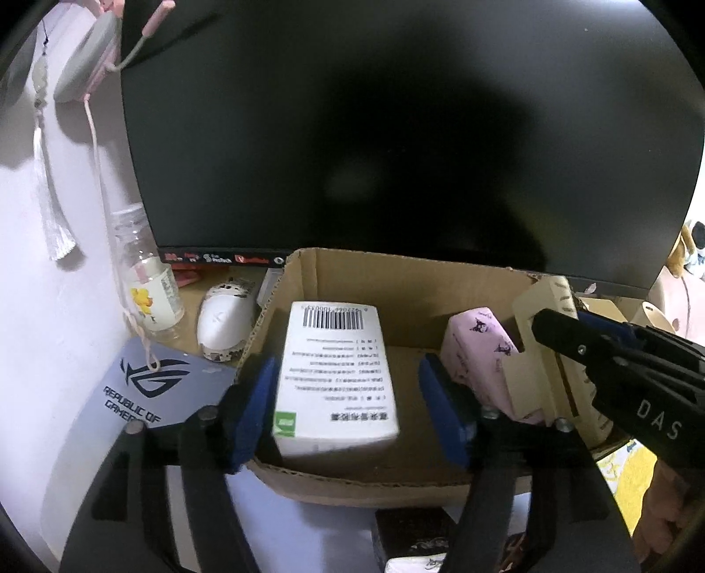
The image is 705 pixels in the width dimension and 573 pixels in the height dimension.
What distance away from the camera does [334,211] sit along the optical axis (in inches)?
7.14

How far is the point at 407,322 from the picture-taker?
0.234 metres

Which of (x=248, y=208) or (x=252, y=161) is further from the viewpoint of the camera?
(x=248, y=208)

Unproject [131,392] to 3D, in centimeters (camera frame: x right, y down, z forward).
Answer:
(-21.1, 10.2, 18.8)

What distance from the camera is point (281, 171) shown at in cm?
16.3

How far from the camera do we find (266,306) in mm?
148

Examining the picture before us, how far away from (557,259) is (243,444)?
0.263 meters

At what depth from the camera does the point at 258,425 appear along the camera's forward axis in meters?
0.085

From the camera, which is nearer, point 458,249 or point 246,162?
point 246,162

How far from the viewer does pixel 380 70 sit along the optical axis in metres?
0.117

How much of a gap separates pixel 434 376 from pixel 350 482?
52 mm

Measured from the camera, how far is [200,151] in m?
0.151

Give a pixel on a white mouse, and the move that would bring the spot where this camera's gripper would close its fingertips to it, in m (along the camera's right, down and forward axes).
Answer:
[225,322], offset (-0.118, -0.002, 0.111)

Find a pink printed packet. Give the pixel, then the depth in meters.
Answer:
(480, 353), 0.167 meters

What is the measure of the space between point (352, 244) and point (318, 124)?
9.0 cm

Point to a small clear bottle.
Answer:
(154, 291)

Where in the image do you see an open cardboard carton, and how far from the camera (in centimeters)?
(397, 269), 20.0 centimeters

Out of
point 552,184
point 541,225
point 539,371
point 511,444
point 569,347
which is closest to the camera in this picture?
point 511,444

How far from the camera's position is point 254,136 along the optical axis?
0.147 metres

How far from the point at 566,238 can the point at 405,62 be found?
190mm

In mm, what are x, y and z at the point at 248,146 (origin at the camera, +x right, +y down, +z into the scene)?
(-65, -92, 151)

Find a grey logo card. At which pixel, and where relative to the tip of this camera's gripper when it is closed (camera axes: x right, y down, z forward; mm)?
[150, 384], offset (-192, 58, 70)

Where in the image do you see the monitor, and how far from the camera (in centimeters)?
(397, 132), 14.4 centimeters
